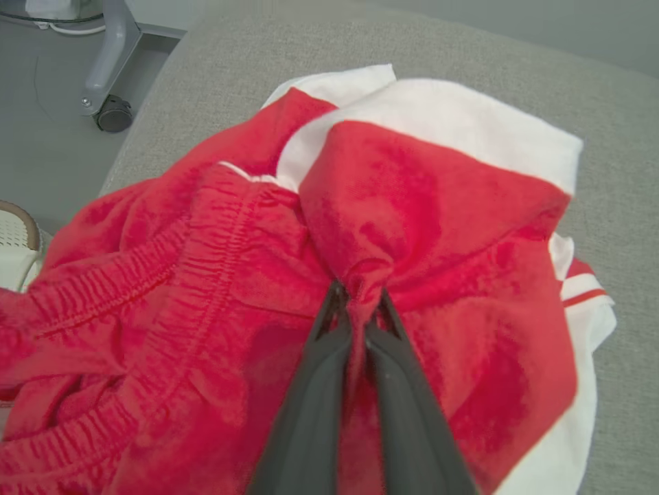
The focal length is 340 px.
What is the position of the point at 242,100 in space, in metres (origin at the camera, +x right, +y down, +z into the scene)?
(-0.057, -0.097, 0.233)

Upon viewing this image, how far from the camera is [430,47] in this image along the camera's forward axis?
0.886ft

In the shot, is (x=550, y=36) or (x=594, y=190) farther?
(x=550, y=36)

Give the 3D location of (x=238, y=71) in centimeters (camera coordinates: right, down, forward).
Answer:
(-6.3, -12.2, 24.5)

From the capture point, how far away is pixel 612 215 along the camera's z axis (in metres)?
0.208

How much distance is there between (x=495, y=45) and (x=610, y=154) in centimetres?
13.3

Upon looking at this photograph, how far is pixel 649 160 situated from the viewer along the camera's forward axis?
23.1 centimetres

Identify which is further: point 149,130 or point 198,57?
point 198,57

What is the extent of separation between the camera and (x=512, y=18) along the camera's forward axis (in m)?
0.470

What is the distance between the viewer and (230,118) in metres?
0.226

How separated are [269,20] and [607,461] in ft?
1.218

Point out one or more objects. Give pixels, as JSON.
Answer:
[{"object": "garment", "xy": [421, 205]}, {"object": "wheeled stand leg", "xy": [109, 62]}]

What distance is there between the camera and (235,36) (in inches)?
10.36

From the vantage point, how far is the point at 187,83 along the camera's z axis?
0.792 ft

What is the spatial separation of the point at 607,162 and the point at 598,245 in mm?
74

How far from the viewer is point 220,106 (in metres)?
0.231

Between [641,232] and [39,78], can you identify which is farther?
[39,78]

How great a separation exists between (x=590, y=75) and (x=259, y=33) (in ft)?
0.921
